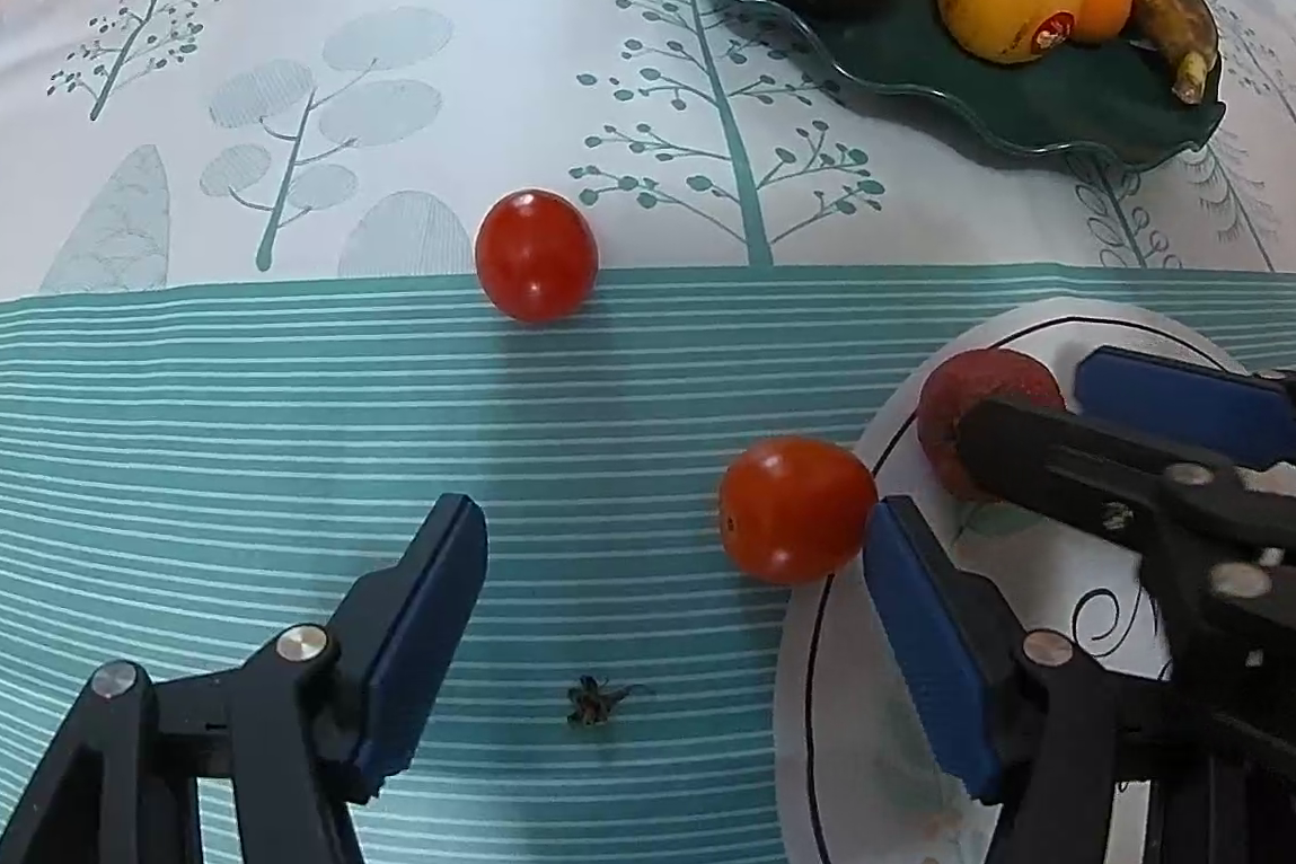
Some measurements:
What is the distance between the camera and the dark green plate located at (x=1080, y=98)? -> 0.204m or so.
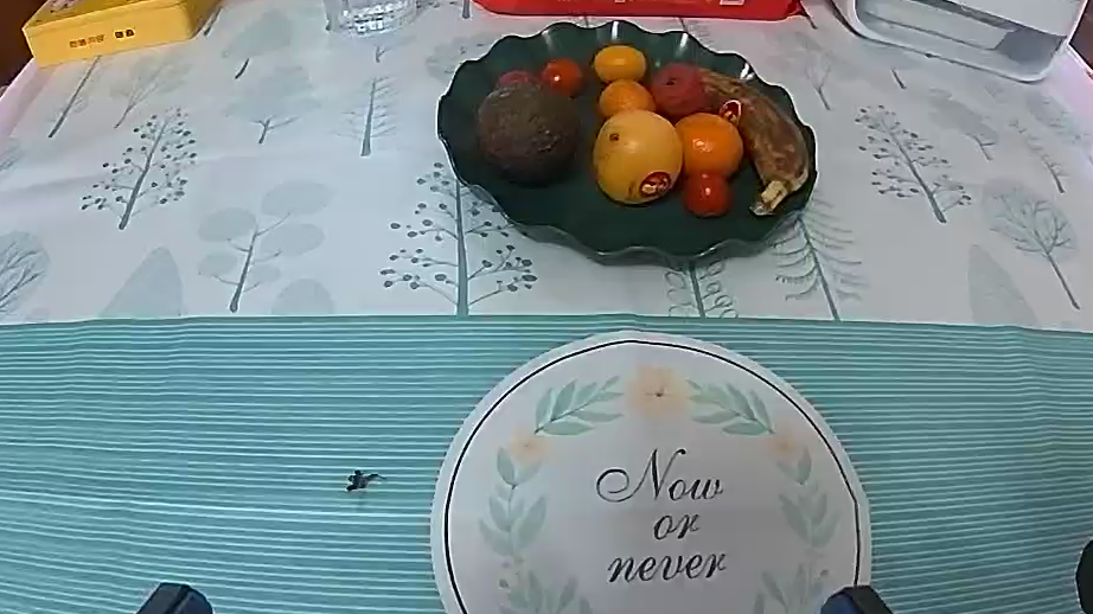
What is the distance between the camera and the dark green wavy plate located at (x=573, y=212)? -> 0.411m or so.
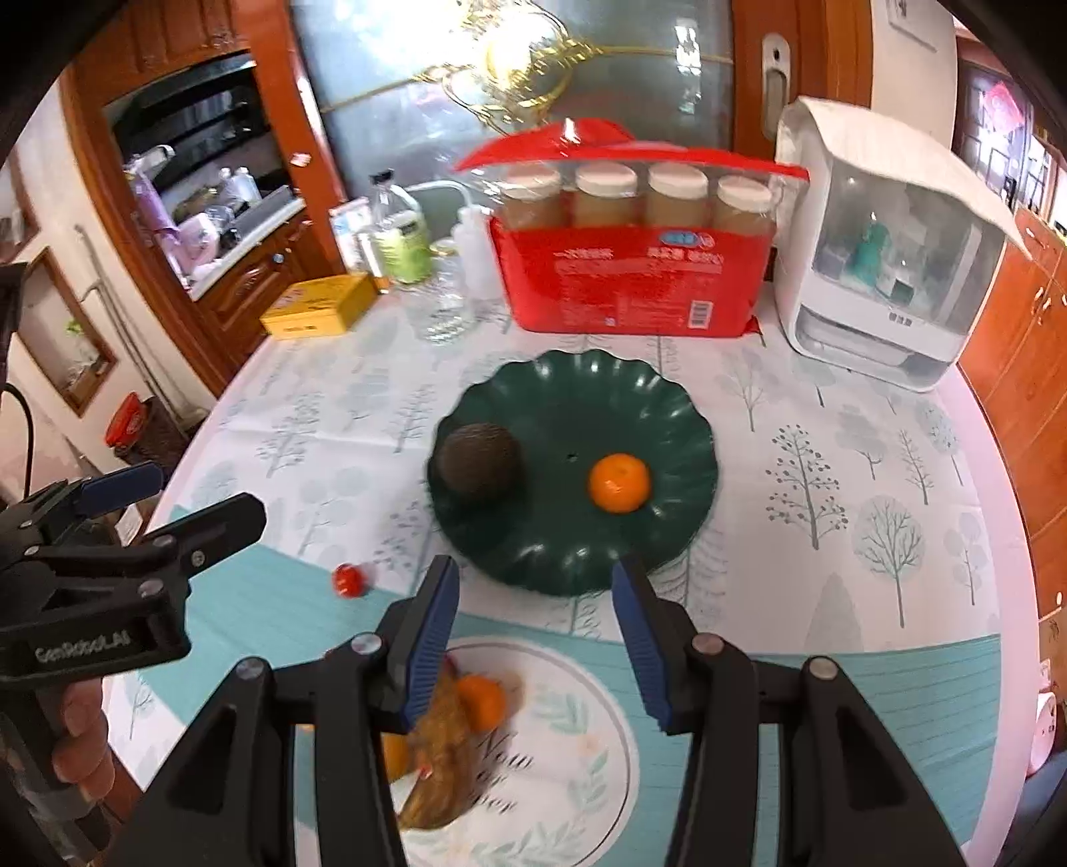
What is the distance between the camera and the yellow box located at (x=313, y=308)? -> 0.509m or so.
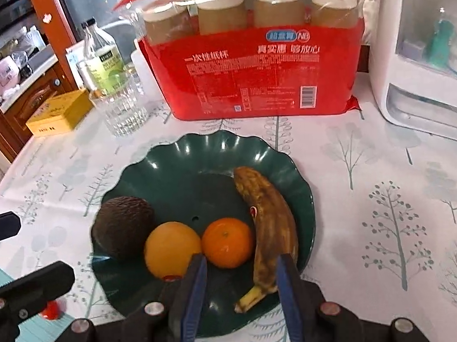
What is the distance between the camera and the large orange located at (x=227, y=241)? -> 0.210m or so.
